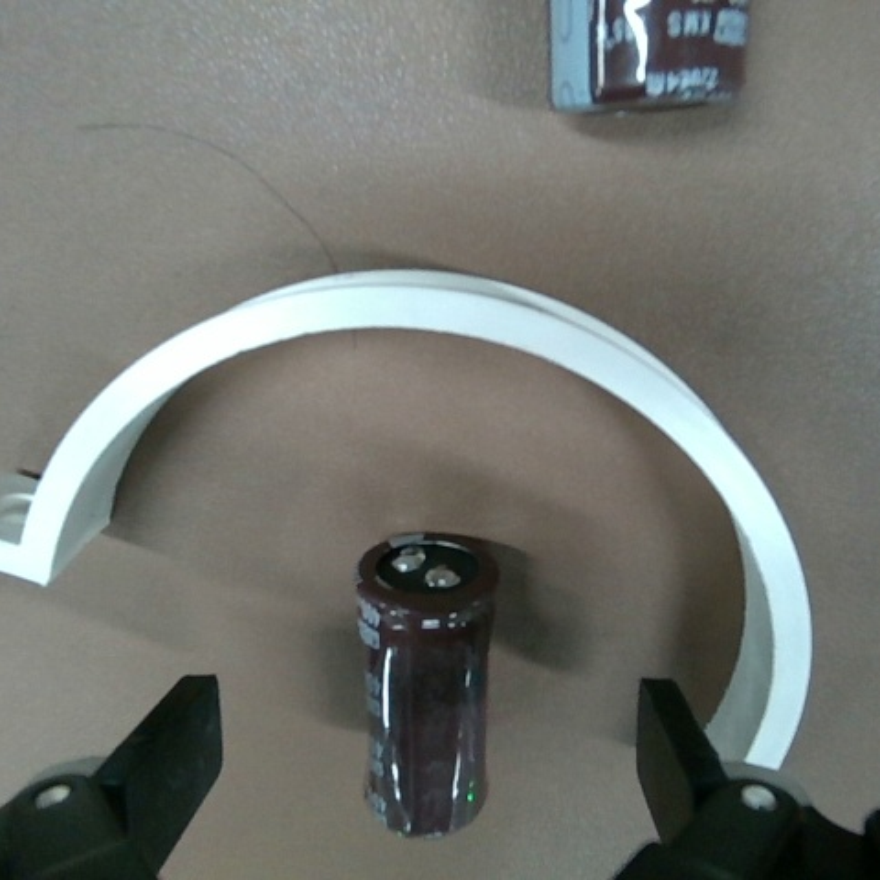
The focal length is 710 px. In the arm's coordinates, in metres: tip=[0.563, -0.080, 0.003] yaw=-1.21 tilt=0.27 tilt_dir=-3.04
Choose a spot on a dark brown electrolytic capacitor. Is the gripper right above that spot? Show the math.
Dark brown electrolytic capacitor: pixel (426, 688)
Spot straight below the gripper: (428, 716)
Error right in the picture ≈ 0.002 m
Error up in the picture ≈ 0.020 m
Picture right, in the arm's axes = (cos(yaw), sin(yaw)) = (cos(-1.21), sin(-1.21)) = (0.353, -0.936)
Picture up, in the arm's axes = (-sin(yaw), cos(yaw)) = (0.936, 0.353)
Move = error right * picture right + error up * picture up = 0.002 * (0.353, -0.936) + 0.020 * (0.936, 0.353) = (0.019, 0.005) m
Goal = tip + move = (0.563, -0.080) + (0.019, 0.005) = (0.582, -0.075) m
Distance to move = sqrt(0.019^2 + 0.005^2) = 0.01965 m
Lined up (within 0.02 m)? 0.01965 < 0.02, so yes
